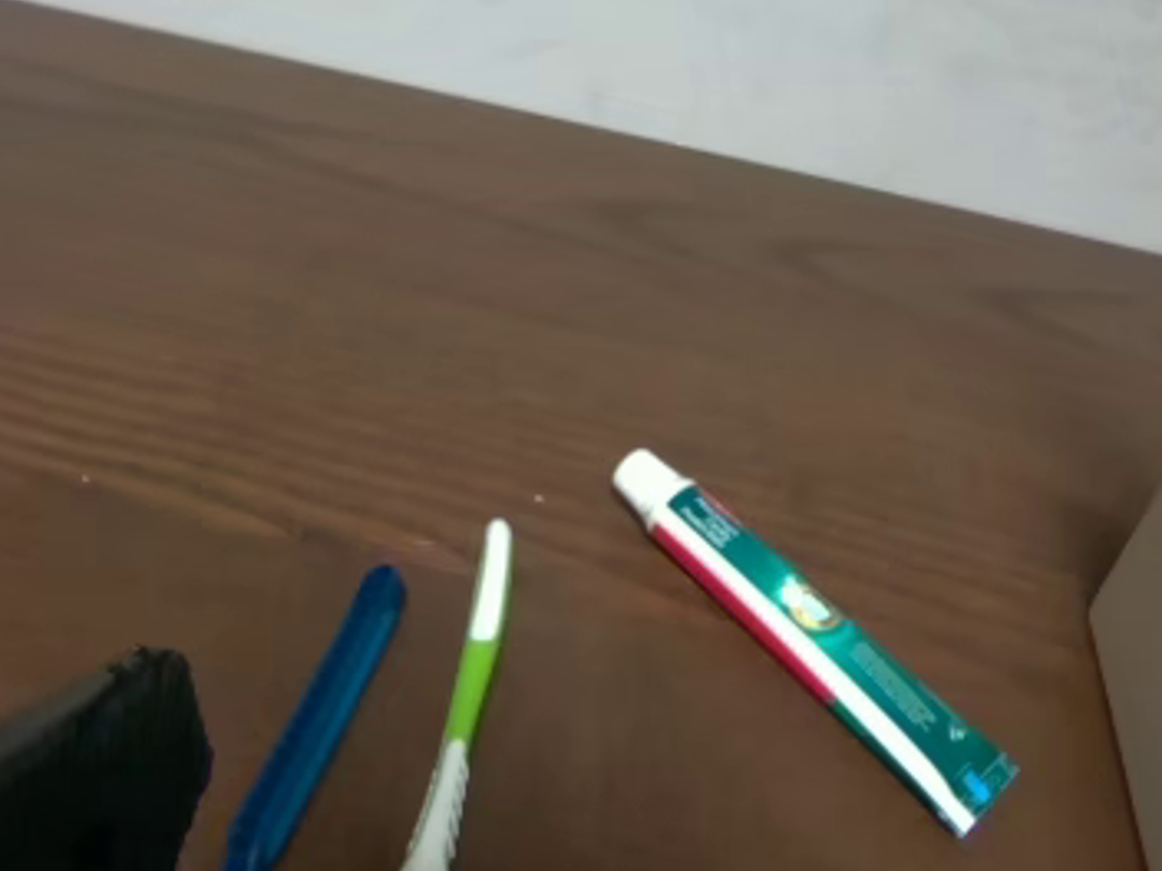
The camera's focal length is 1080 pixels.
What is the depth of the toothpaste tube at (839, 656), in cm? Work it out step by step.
Physical size ≈ 14.4 cm
Edges: (631, 453), (988, 801)
Size in pixels = sqrt((988 - 631)^2 + (801 - 453)^2) = 499 px
Distance = focal length * physical size / size in pixels = 1080 * 14.4 / 499 = 31.2 cm
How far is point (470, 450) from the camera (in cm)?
36.3
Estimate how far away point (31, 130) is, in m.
0.483
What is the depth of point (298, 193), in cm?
48.4
